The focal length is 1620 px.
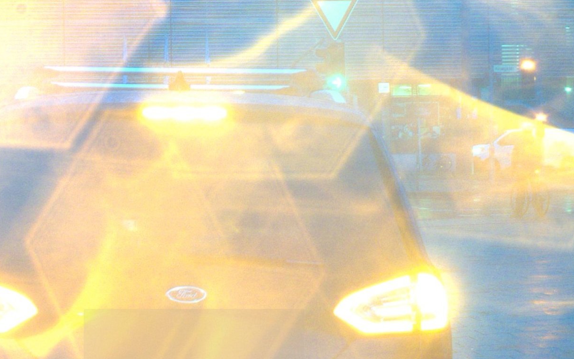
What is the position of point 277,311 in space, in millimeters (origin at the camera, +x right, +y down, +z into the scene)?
(-28, 381, 4708)

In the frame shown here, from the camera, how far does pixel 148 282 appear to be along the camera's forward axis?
468cm

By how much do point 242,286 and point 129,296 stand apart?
330mm

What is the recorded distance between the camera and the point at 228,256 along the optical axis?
15.5 feet

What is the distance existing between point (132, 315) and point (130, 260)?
158 mm

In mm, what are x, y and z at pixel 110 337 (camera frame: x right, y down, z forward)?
(-512, 455, 4679)

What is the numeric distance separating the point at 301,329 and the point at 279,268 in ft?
0.62

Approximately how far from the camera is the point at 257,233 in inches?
188

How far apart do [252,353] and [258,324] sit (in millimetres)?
111

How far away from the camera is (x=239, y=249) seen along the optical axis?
4714 mm

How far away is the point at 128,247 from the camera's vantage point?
15.3 ft

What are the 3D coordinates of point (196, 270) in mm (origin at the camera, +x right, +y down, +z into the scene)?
(-264, 263, 4708)

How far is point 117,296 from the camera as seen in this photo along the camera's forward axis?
472 centimetres

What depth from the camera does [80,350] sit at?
469 centimetres

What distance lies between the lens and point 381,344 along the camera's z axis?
4.86 m

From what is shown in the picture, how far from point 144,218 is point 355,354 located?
2.40ft

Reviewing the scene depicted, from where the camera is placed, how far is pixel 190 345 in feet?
15.5

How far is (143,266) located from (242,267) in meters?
0.29
